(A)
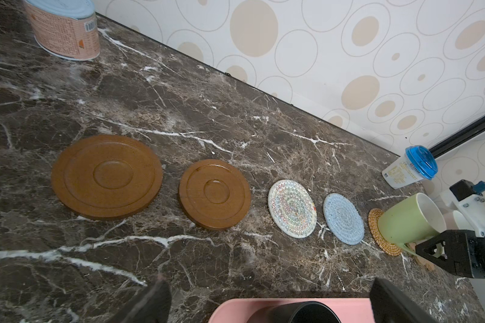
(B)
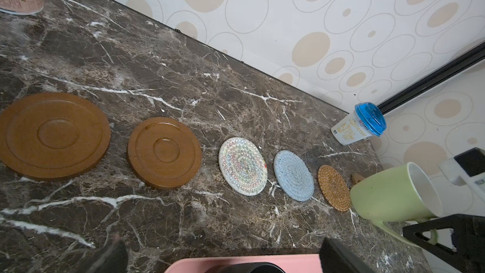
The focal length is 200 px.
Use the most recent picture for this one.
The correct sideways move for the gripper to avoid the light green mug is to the left.
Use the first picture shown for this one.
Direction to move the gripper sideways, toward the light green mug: right.
